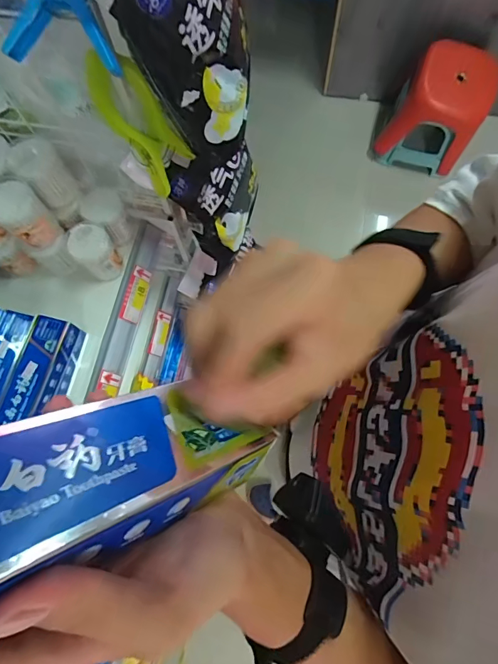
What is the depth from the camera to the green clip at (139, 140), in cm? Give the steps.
Edges: (85, 53), (170, 187)
Actual size parallel to the image plane ≈ 17.5 cm
Apparent size = √((170 − 85)² + (187 − 53)²) = 159 px
Focal length ≈ 400 px
Depth = focal length × actual size ÷ apparent size = 400 × 17.5 ÷ 159 = 44.0 cm
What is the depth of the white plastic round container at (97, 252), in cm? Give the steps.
Edges: (76, 225), (112, 280)
Actual size parallel to the image plane ≈ 9.5 cm
Apparent size = √((112 − 76)² + (280 − 225)²) = 66 px
Depth = focal length × actual size ÷ apparent size = 400 × 9.5 ÷ 66 = 57.6 cm
